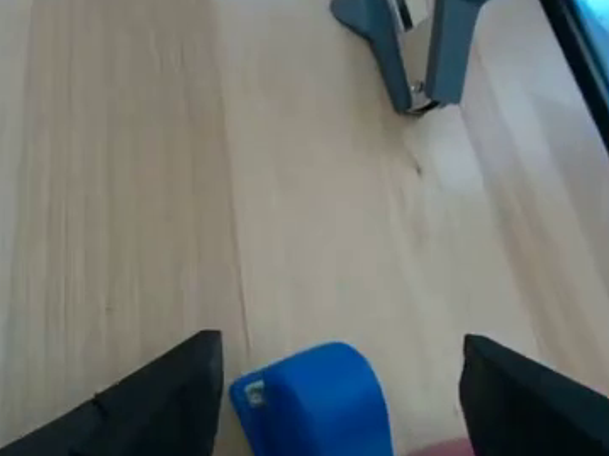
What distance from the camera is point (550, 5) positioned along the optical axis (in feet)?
0.97

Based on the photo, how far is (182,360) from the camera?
88 millimetres

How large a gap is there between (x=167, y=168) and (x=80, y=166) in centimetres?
1.9

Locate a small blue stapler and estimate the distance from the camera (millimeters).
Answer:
(323,434), 85 millimeters

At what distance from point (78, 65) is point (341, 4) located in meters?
0.10

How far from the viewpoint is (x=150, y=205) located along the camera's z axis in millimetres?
118

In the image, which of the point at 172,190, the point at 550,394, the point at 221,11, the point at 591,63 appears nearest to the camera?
the point at 550,394

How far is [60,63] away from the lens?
0.12 m

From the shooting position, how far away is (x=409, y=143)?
0.18 m

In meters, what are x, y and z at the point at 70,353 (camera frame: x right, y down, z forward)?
(-0.042, 0.023, 0.096)

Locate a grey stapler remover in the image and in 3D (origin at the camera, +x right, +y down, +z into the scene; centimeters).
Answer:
(452, 44), at (4.3, -5.4, 16.7)

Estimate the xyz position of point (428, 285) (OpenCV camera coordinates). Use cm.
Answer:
(3.4, 1.6, 15.0)

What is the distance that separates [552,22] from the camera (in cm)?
28.8

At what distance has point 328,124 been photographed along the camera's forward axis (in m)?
0.16

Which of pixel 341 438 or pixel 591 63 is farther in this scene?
pixel 591 63

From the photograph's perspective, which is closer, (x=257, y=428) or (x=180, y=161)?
(x=257, y=428)

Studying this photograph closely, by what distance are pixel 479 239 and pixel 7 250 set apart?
13.0cm

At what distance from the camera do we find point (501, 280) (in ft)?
0.55
